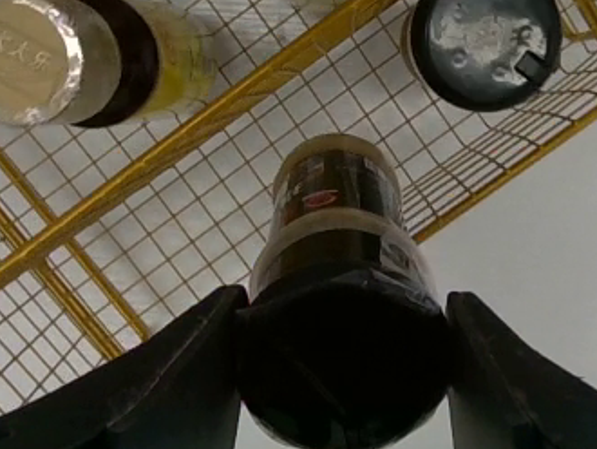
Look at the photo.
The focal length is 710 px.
In the real scene, the dark black-capped jar at (333, 212) and pixel (181, 357) are separated by 0.061m, point to point.
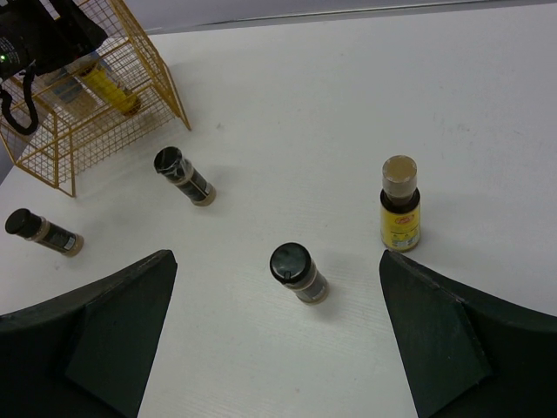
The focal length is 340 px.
In the real scene, the black-capped jar at (296, 270) and pixel (219, 185) are separated by 0.252m, point to point.
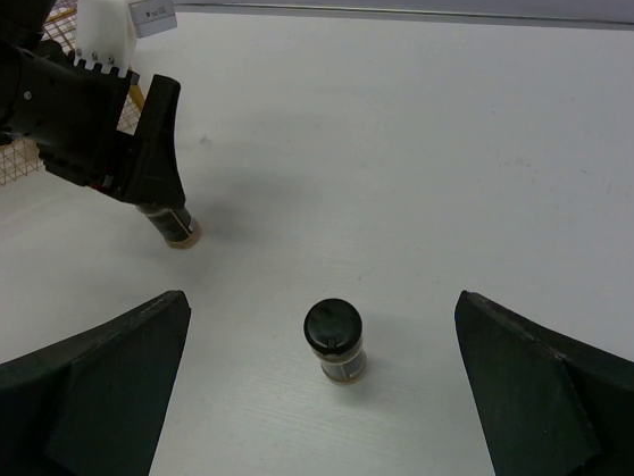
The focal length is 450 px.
In the real scene, pixel (239, 234) and pixel (417, 451) are separated by 0.271m, point to point.
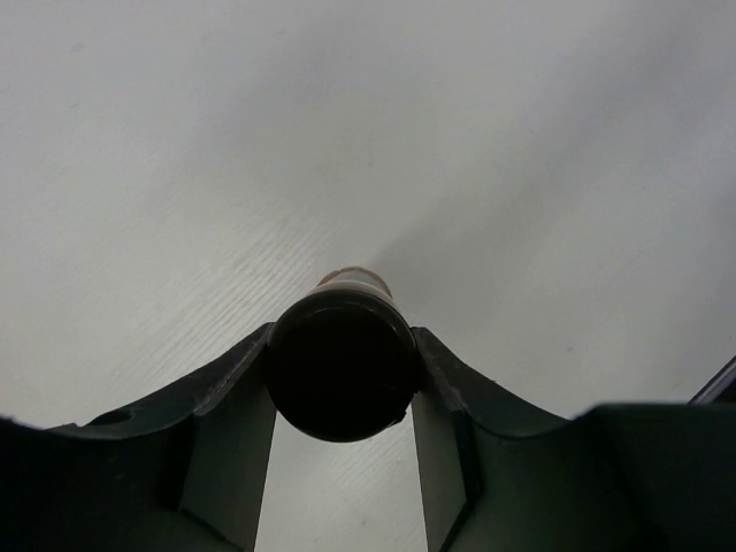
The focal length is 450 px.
In the real scene, pixel (462, 358) and the short dark black-capped jar at (343, 370) are separated by 0.208m, point to point.
